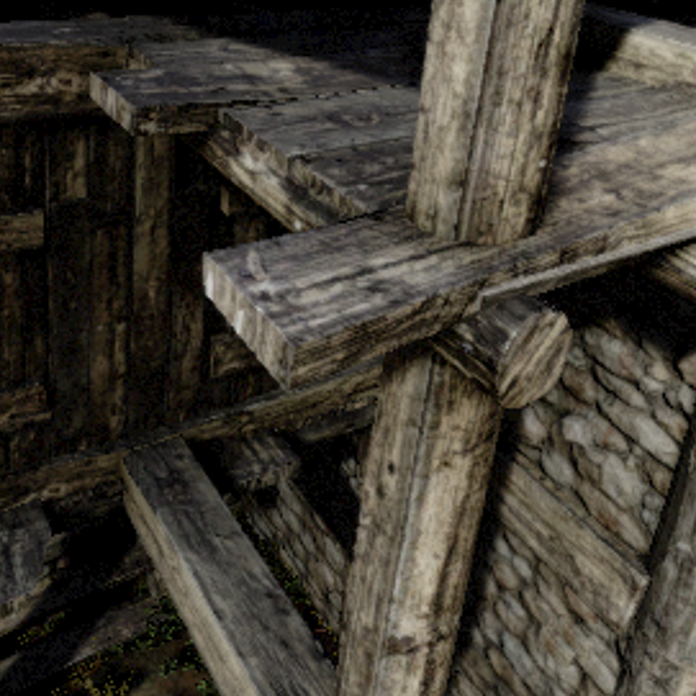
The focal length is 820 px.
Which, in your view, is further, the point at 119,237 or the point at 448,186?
the point at 119,237

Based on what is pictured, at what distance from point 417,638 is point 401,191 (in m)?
1.65

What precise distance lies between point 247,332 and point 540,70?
1046 mm

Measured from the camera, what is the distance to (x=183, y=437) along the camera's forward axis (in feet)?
18.5

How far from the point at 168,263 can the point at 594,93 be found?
2.55 meters

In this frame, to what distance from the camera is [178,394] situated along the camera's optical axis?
5489 mm

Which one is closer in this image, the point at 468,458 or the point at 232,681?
the point at 468,458

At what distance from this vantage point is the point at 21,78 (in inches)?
146

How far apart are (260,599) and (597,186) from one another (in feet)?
9.91

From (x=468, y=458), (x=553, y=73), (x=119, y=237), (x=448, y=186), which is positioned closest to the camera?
(x=553, y=73)

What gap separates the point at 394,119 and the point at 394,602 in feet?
6.00

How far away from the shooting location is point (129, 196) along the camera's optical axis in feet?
14.7

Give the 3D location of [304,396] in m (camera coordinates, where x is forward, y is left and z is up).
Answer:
(6.12, 0.32, -0.29)

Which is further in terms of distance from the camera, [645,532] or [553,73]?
[645,532]

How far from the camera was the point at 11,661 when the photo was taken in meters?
8.52

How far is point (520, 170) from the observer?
90.4 inches

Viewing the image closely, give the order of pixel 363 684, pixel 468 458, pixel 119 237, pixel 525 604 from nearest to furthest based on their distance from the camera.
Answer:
pixel 468 458
pixel 363 684
pixel 119 237
pixel 525 604

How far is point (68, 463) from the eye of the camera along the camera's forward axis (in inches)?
208

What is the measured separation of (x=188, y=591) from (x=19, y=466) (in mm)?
1283

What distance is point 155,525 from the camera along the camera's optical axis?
17.0ft

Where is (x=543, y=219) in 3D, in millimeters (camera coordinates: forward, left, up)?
(2563, -605, 413)

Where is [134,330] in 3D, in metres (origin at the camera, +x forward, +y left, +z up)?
(5.00, 1.29, 0.14)

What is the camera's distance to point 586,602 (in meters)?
5.60
